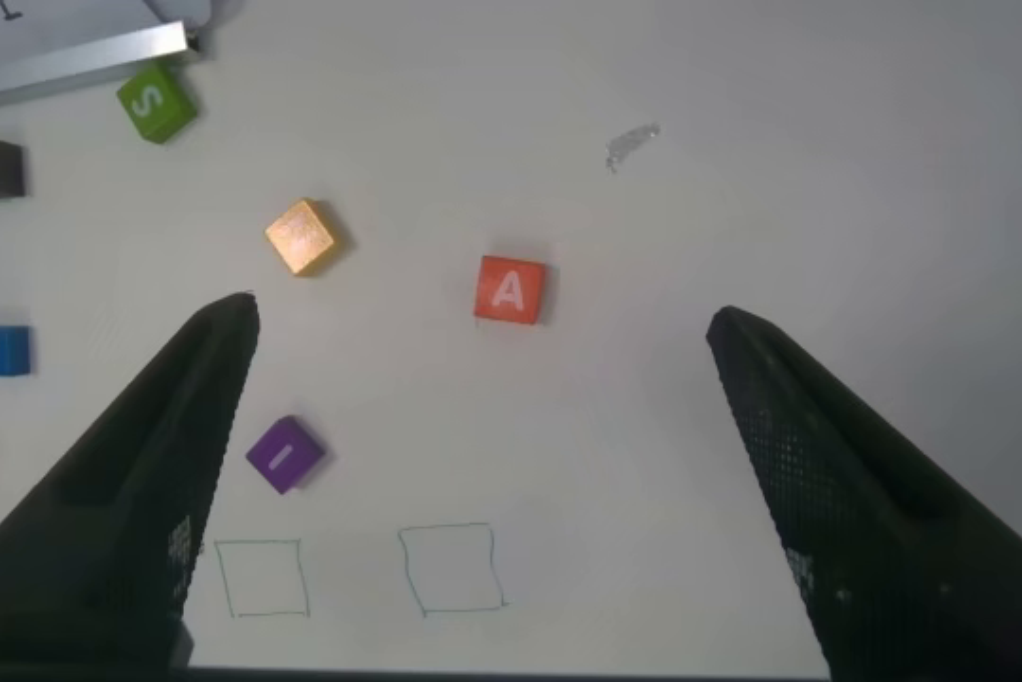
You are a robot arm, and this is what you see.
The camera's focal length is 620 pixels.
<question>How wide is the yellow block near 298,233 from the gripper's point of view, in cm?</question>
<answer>2.8 centimetres</answer>
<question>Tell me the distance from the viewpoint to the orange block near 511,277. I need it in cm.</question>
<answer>29.6 centimetres</answer>
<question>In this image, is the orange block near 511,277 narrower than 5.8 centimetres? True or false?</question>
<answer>true</answer>
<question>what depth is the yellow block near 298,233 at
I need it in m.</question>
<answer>0.314 metres</answer>
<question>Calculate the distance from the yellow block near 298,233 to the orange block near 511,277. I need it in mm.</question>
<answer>111 millimetres</answer>
